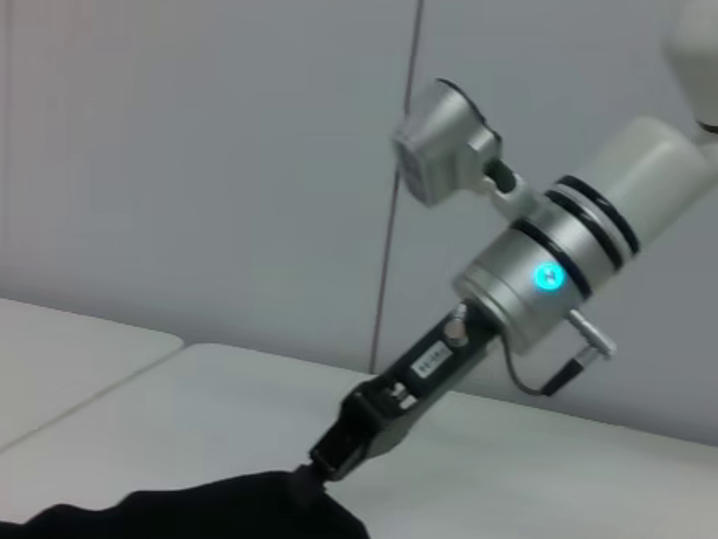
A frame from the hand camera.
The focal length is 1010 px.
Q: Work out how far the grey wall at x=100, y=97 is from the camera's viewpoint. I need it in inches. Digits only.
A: 36.5
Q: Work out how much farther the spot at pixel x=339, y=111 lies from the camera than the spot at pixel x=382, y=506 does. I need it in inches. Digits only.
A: 10.0
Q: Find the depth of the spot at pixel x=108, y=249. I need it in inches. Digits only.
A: 37.5
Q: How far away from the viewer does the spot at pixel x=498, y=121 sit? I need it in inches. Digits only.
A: 33.8
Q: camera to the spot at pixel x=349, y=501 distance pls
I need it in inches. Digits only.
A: 24.9
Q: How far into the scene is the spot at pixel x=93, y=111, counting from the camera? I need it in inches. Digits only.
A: 36.7
